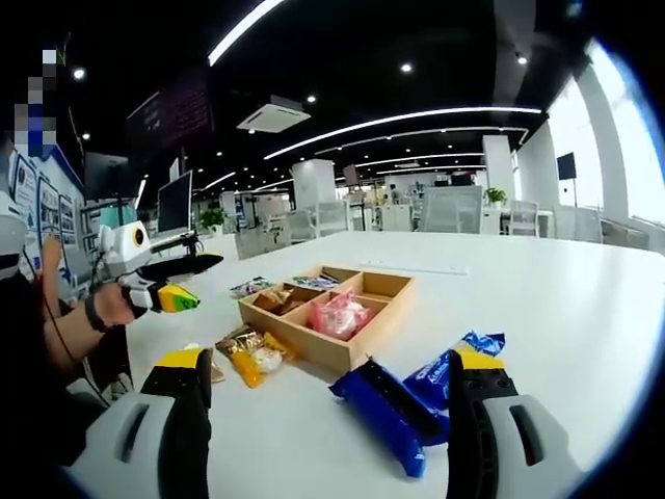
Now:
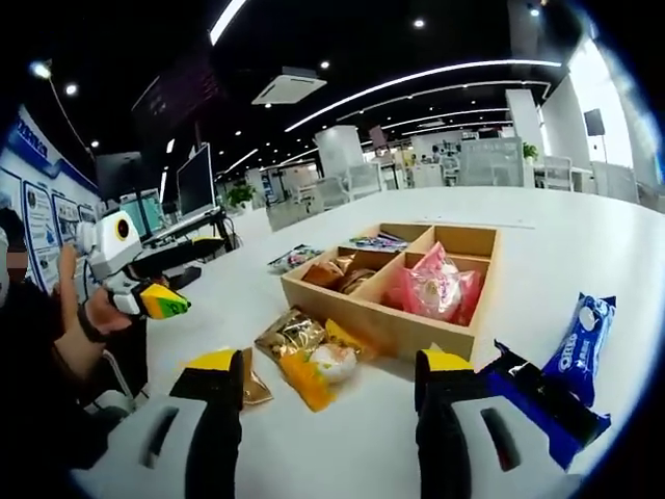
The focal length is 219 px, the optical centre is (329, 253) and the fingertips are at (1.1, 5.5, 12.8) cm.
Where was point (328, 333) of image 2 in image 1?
[265, 340]
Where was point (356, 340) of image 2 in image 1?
[282, 346]
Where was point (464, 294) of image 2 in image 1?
[359, 323]
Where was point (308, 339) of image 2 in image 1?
[252, 344]
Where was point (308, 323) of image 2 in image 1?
[253, 334]
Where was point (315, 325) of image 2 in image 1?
[258, 336]
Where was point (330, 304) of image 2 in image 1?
[269, 322]
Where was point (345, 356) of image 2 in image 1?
[273, 355]
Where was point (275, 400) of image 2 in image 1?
[226, 380]
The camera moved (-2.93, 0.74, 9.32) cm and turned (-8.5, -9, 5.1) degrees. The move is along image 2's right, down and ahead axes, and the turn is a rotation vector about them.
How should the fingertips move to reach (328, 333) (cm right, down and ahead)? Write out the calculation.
Same point in image 1: (265, 340)
Lens distortion: too large to triangulate
Estimated depth ≈ 17.4 cm
Right of the camera ≈ -0.1 cm
Down from the camera ≈ 6.6 cm
From the fingertips = (right, down, depth) − fingertips = (-0.1, 6.6, 17.4) − (1.1, 5.5, 12.8) = (-1.2, 1.1, 4.6) cm
Between the fingers? no
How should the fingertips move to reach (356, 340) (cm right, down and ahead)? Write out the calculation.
Same point in image 1: (282, 346)
Lens distortion: too large to triangulate
Estimated depth ≈ 16.5 cm
Right of the camera ≈ 2.2 cm
Down from the camera ≈ 7.0 cm
From the fingertips = (right, down, depth) − fingertips = (2.2, 7.0, 16.5) − (1.1, 5.5, 12.8) = (1.1, 1.5, 3.7) cm
Between the fingers? no
